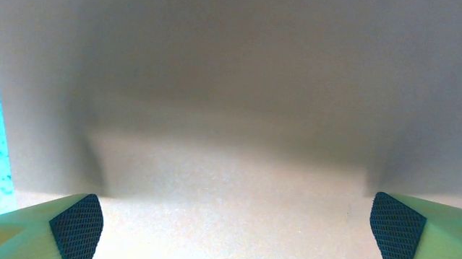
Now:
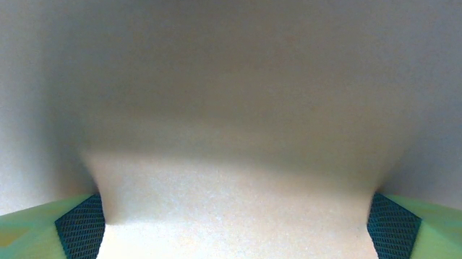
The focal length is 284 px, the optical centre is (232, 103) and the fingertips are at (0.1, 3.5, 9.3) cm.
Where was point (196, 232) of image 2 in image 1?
[197, 212]
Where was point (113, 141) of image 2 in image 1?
[125, 123]
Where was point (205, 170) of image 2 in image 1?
[209, 152]
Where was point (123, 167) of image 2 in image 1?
[133, 147]
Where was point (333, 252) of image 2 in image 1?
[323, 235]
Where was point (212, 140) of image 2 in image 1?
[218, 123]
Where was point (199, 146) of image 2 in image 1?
[205, 129]
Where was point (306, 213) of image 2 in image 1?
[301, 196]
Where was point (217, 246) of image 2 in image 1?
[216, 227]
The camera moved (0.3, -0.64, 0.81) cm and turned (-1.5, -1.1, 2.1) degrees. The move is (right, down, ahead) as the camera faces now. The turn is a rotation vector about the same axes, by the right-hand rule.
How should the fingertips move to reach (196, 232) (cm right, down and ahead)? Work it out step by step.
Match in image 1: (197, 212)
Lens distortion: small
Without the rotation = (197, 212) rotated by (1.5, 1.1, -2.1) degrees = (207, 204)
Parallax in y = 204 − 232 = -28 px
Pixels from centre = 204 − 103 = 101 px
Depth = (focal length × move down − pixels from centre × move ahead) ÷ parallax = (284 × (-0.64) − 101 × 0.81) ÷ (-28) = (-181.76 − 81.81) ÷ (-28) = -263.57 ÷ (-28) = 9.4 cm
Right of the camera = (x − centre x) × depth ÷ focal length = (196 − 232) × 9.4 ÷ 284 = -1.2 cm
Down from the camera = (y − centre y) × depth ÷ focal length = (232 − 103) × 9.4 ÷ 284 = 4.3 cm
From the fingertips = (right, down, depth) − fingertips = (-1.2, 4.3, 9.4) − (0.1, 3.5, 9.3) = (-1.3, 0.8, 0.1) cm
If I closed now, would that point be between the fingertips? yes
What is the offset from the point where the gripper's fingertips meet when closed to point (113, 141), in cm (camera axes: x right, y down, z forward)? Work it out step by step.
Match in image 1: (125, 123)
Lens distortion: small
Without the rotation = (125, 123) rotated by (1.5, 1.1, -2.1) degrees = (132, 119)
Parallax in y = 119 − 141 = -22 px
Pixels from centre = 119 − 103 = 16 px
Depth = (focal length × move down − pixels from centre × move ahead) ÷ parallax = (284 × (-0.64) − 16 × 0.81) ÷ (-22) = (-181.76 − 12.96) ÷ (-22) = -194.72 ÷ (-22) = 8.9 cm
Right of the camera = (x − centre x) × depth ÷ focal length = (113 − 232) × 8.9 ÷ 284 = -3.7 cm
Down from the camera = (y − centre y) × depth ÷ focal length = (141 − 103) × 8.9 ÷ 284 = 1.2 cm
From the fingertips = (right, down, depth) − fingertips = (-3.7, 1.2, 8.9) − (0.1, 3.5, 9.3) = (-3.8, -2.3, -0.4) cm
If I closed now, would that point be between the fingertips? no
